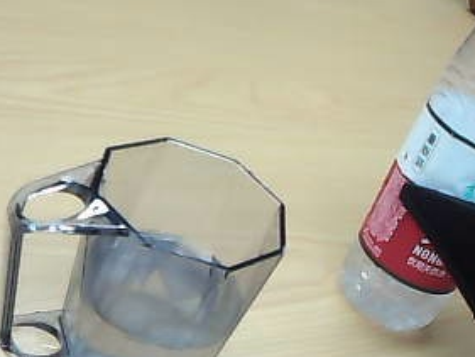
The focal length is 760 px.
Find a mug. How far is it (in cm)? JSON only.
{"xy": [180, 230], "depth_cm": 34.4}
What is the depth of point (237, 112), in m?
0.60
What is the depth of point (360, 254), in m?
0.46
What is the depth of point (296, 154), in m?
0.58
